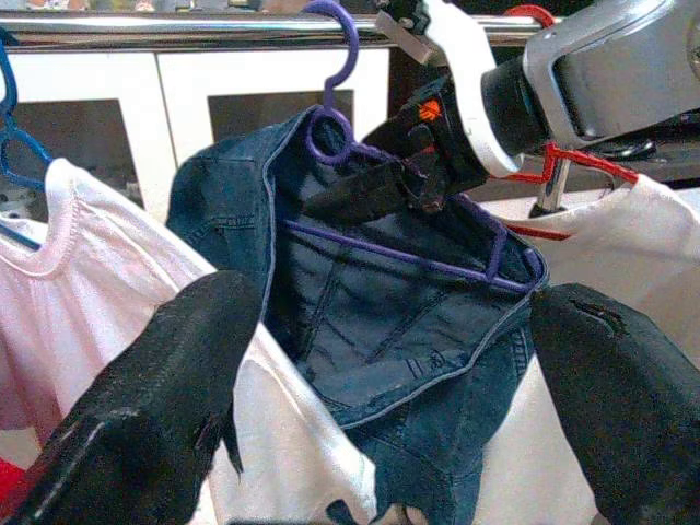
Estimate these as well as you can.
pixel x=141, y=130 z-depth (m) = 0.607
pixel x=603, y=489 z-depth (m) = 0.075
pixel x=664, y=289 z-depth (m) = 0.366
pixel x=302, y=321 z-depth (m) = 0.364
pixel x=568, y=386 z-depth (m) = 0.087
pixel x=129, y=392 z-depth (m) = 0.061
